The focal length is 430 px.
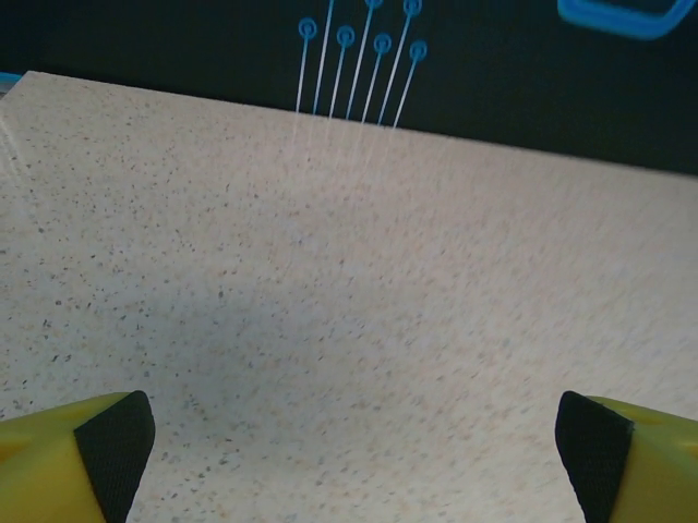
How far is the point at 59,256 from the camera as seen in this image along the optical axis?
28.8cm

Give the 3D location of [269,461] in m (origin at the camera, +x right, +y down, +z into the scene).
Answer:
(-0.044, 0.111, 0.233)

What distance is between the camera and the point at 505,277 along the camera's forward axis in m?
0.362

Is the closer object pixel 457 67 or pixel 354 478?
pixel 354 478

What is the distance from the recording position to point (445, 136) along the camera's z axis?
1.610ft

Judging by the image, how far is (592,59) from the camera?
436mm

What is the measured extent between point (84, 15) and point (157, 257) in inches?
10.36

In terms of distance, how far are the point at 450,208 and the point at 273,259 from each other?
183 mm

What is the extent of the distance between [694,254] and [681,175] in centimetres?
16.7

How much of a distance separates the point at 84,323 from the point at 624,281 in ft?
1.444

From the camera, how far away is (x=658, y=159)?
531 mm

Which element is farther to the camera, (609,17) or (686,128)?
(686,128)

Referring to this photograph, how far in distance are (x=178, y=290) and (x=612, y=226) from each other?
16.83 inches

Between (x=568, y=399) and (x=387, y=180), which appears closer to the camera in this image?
(x=568, y=399)

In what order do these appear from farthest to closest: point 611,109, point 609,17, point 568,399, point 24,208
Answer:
point 611,109 → point 609,17 → point 24,208 → point 568,399

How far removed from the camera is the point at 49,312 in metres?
0.262

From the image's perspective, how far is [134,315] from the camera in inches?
10.71

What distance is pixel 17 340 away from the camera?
247mm

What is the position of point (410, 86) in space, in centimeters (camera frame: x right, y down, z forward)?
(6.6, -18.5, 44.9)

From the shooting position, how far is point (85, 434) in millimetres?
74

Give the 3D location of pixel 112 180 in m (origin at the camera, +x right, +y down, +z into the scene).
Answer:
(-0.193, -0.066, 0.344)

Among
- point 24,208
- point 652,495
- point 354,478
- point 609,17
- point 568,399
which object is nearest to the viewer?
point 652,495
